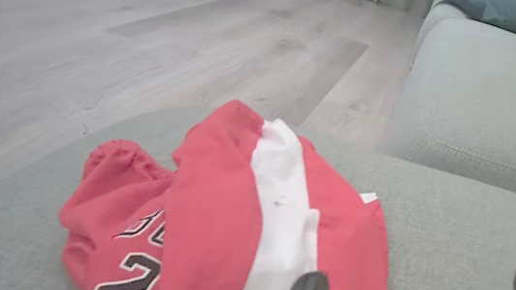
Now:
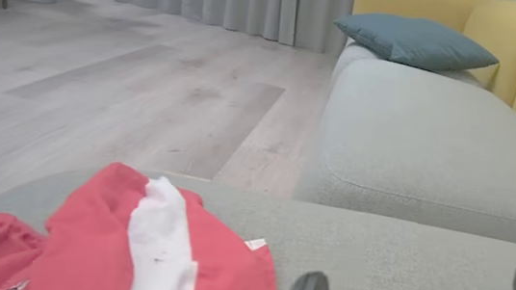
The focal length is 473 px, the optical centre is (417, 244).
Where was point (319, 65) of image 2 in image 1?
[402, 23]
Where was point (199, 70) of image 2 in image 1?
[286, 21]
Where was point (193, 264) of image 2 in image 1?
[313, 212]
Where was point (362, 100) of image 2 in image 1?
[456, 60]
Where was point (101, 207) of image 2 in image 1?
[227, 143]
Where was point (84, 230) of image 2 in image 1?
[210, 165]
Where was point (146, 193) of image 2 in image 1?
[263, 134]
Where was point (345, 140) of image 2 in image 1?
[439, 99]
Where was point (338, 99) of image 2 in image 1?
[430, 58]
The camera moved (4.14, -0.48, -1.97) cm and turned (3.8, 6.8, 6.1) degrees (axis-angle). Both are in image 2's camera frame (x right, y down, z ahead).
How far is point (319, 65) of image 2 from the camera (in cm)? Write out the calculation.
In image 1: (402, 23)
Lens distortion: small
With the camera's turn undone = (402, 23) rotated by (-3.8, -6.8, -6.1) degrees = (325, 63)
Parallax in x = 325 − 319 = 6 px, too small to triangulate
Estimated depth ≈ 306.9 cm
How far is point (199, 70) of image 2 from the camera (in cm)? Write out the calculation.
In image 1: (286, 21)
Lens distortion: small
With the camera's turn undone = (286, 21) rotated by (-3.8, -6.8, -6.1) degrees = (206, 68)
Parallax in x = 206 − 199 = 7 px, too small to triangulate
Estimated depth ≈ 219.8 cm
